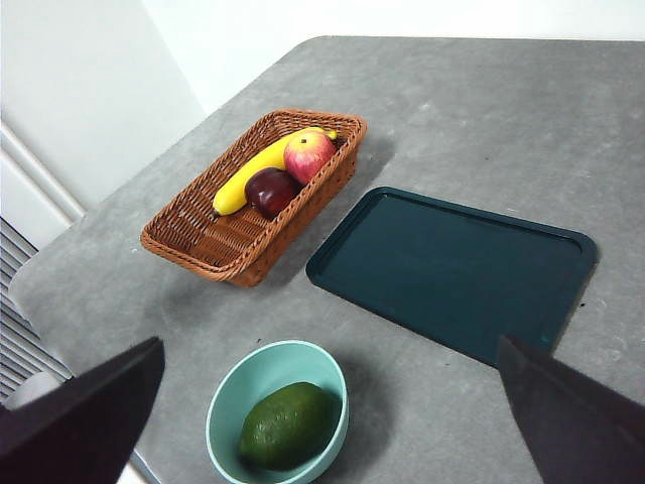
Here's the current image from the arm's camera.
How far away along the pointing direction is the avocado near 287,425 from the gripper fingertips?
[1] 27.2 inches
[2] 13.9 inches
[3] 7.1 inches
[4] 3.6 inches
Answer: 3
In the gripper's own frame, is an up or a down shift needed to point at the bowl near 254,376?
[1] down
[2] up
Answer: 1
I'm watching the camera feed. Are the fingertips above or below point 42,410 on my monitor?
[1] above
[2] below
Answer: 1
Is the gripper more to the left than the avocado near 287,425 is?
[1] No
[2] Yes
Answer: 1
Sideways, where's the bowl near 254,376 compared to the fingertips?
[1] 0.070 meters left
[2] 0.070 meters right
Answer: 1
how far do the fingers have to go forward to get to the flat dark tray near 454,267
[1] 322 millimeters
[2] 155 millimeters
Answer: 1
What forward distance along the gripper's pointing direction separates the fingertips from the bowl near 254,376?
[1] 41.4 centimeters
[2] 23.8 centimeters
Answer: 2
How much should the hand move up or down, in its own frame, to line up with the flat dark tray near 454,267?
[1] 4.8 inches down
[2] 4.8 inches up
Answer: 1
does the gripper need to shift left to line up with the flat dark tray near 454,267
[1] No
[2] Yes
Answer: 1
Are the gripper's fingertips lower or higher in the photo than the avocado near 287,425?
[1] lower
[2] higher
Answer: 2
